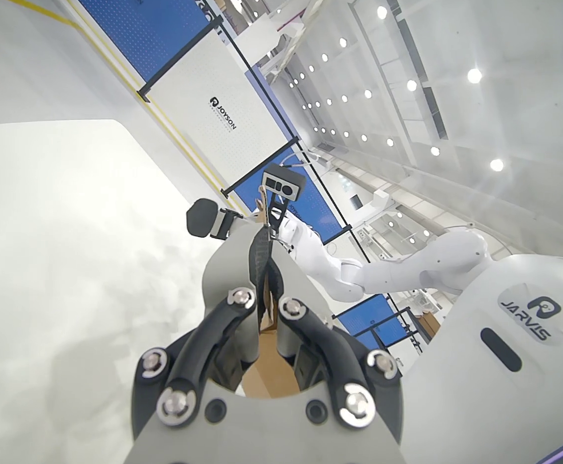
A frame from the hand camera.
Of point (515,93) and point (234,17), which is a longer way from the camera?
point (234,17)
Of point (200,150) and point (338,188), which is a longer way from the camera?
point (338,188)
Of point (134,249) and point (208,67), which is a longer way from the camera?
point (208,67)
the depth at point (206,142)? No need to be exact.
2.9 m
What is the Euclidean distance between point (515,93) and point (208,67)? No need to be exact.
3.9 m
I want to know how far point (206,142) is from point (234,17). No need to be exact.
3.2 m
Quick check: how far is point (200,150) from point (338,188)? No need to be exact.
4.3 m
